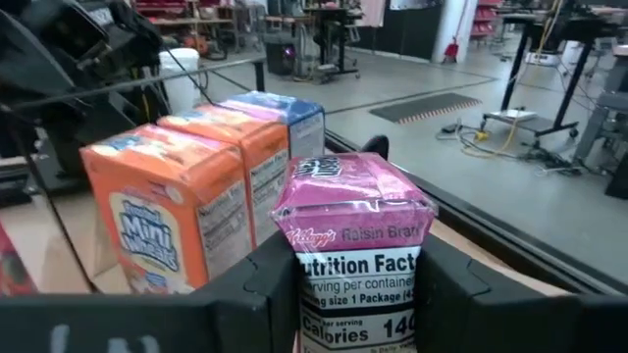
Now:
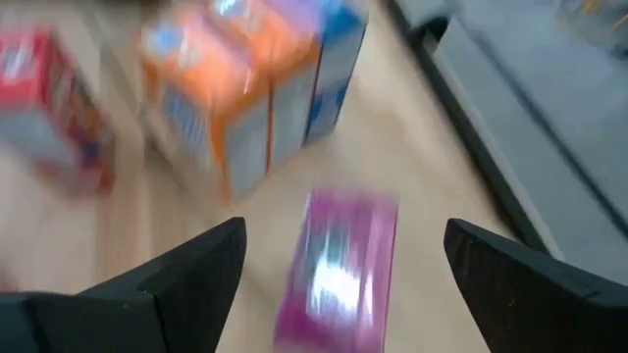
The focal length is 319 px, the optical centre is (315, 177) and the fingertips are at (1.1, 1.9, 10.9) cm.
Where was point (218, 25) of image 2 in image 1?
[176, 127]
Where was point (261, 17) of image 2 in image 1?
[223, 116]
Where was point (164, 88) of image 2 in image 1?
[118, 197]
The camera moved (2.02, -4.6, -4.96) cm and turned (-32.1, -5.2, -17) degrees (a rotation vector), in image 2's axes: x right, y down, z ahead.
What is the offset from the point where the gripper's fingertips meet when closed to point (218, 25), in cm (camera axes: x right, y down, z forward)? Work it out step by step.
Same point in image 1: (176, 127)
Lens distortion: small
Without the rotation = (176, 127) rotated by (32.1, 5.2, 17) degrees = (227, -144)
Shift in y = -144 - 25 = -169 px
Pixels from centre = -144 - 177 = -321 px
Depth = (focal length * move down - pixels from centre * move ahead) / shift = (319 * (-4.6) - (-321) * (-4.96)) / (-169) = (-1467.4 - 1592.16) / (-169) = -3059.56 / (-169) = 18.1 cm
Right of the camera = (x - centre x) * depth / focal length = (218 - 315) * 18.1 / 319 = -5.5 cm
Down from the camera = (y - centre y) * depth / focal length = (25 - 177) * 18.1 / 319 = -8.6 cm
Offset = (right, down, depth) - fingertips = (-5.5, -8.6, 18.1) - (1.1, 1.9, 10.9) = (-6.6, -10.5, 7.2) cm
Is that point where the fingertips would close? no
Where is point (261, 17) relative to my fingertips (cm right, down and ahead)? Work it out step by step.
Same point in image 1: (223, 116)
Lens distortion: small
Without the rotation = (223, 116) rotated by (32.1, 5.2, 17) degrees = (288, -145)
Shift in y = -145 - 17 = -162 px
Pixels from centre = -145 - 177 = -322 px
Depth = (focal length * move down - pixels from centre * move ahead) / shift = (319 * (-4.6) - (-322) * (-4.96)) / (-162) = (-1467.4 - 1597.12) / (-162) = -3064.52 / (-162) = 18.9 cm
Right of the camera: about -3.2 cm
Down from the camera: about -9.6 cm
Offset = (right, down, depth) - fingertips = (-3.2, -9.6, 18.9) - (1.1, 1.9, 10.9) = (-4.3, -11.5, 8.0) cm
Is that point where the fingertips would close? no
